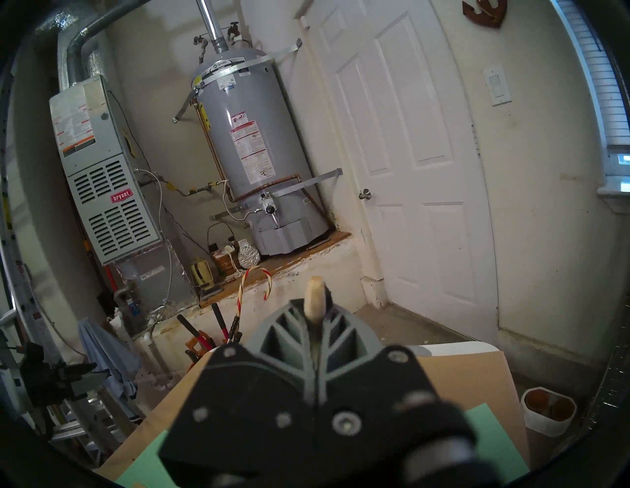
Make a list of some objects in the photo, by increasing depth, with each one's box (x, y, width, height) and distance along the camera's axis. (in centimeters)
white light switch: [484, 65, 28, 41]; 61.5 cm
blue cloth: [79, 318, 63, 99]; 90.3 cm
white door: [306, 0, 192, 344]; 99.2 cm
gray water heater: [193, 36, 135, 219]; 156.3 cm

